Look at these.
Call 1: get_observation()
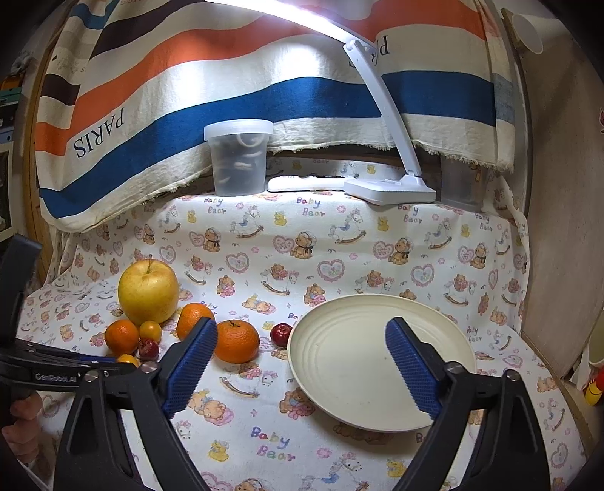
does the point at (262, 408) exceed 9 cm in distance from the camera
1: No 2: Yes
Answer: 2
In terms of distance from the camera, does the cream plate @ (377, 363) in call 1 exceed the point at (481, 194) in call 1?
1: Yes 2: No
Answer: 2
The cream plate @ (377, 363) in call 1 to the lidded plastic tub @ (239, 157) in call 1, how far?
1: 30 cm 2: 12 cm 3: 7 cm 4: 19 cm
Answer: 1
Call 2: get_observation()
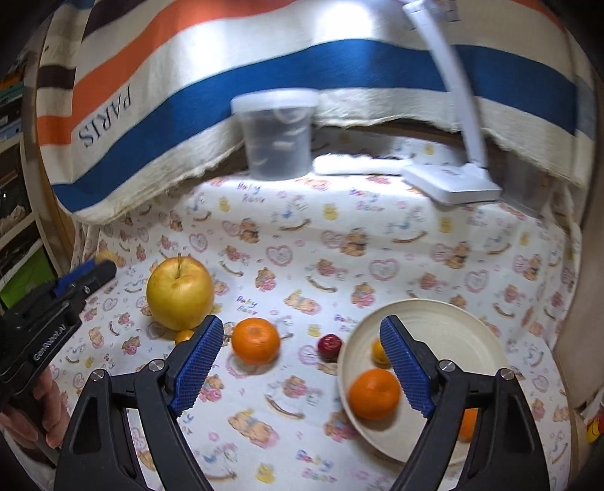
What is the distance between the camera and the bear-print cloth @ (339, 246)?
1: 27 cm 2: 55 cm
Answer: 1
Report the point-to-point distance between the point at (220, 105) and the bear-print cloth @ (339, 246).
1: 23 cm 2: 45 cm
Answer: 1
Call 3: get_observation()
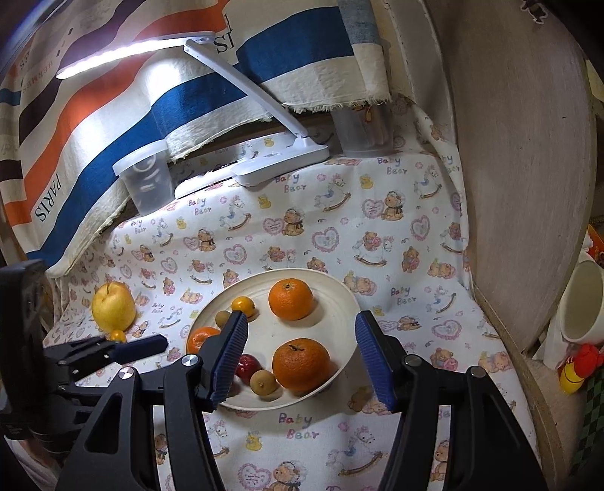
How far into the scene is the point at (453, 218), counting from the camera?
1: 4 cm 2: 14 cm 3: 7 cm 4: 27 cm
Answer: 4
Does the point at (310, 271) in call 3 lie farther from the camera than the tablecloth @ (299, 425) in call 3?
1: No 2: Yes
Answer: 2
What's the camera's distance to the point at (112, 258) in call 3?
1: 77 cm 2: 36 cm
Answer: 2
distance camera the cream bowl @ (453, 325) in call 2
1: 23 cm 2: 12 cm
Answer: 1
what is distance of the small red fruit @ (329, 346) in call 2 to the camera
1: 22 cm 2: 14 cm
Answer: 1
